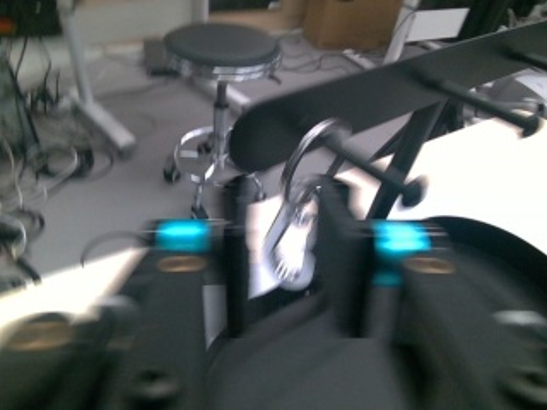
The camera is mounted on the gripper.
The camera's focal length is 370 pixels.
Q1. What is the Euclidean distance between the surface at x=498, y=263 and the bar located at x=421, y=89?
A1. 24.1 cm.

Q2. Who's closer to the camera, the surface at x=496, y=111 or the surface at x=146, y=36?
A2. The surface at x=496, y=111.

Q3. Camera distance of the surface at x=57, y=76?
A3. 167.2 cm.

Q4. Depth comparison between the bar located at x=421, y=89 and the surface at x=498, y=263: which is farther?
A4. The surface at x=498, y=263.

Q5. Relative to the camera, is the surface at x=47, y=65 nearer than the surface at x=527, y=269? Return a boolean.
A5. False

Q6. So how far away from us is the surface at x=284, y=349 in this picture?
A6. 24.8 cm.

